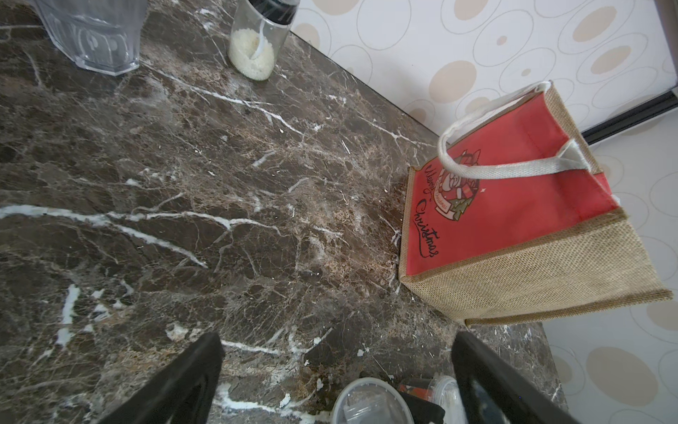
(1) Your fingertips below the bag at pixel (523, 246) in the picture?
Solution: Yes.
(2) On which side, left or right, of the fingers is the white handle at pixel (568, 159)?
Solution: It's right for the white handle at pixel (568, 159).
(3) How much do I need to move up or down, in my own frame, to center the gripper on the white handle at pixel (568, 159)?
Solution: Around 25 millimetres up, I think.
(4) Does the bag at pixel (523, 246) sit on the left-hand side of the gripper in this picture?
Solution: no
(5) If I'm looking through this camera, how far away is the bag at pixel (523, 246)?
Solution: Maybe 256 millimetres.
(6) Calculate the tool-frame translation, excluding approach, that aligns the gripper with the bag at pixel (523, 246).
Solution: Shift 203 millimetres right and 59 millimetres down.
